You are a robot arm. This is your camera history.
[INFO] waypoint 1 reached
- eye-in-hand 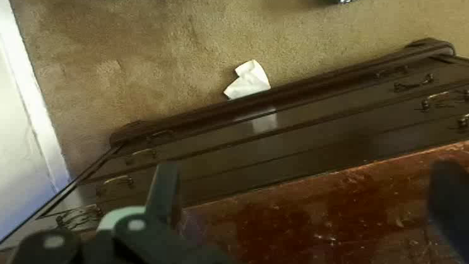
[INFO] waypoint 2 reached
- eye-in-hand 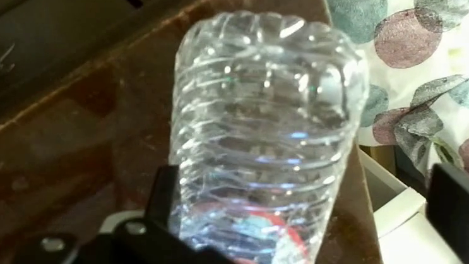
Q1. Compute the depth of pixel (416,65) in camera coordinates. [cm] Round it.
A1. Roughly 87 cm

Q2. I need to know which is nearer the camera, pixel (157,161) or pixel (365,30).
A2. Pixel (157,161)

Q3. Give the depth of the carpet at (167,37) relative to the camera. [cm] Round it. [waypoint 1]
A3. Roughly 129 cm

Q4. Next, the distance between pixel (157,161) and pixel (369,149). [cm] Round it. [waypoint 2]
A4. Roughly 99 cm

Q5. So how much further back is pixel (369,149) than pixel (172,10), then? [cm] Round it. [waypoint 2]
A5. Roughly 96 cm

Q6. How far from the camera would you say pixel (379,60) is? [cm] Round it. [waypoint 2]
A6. Roughly 88 cm

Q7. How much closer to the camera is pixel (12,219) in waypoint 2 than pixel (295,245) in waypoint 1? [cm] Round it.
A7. 39 cm

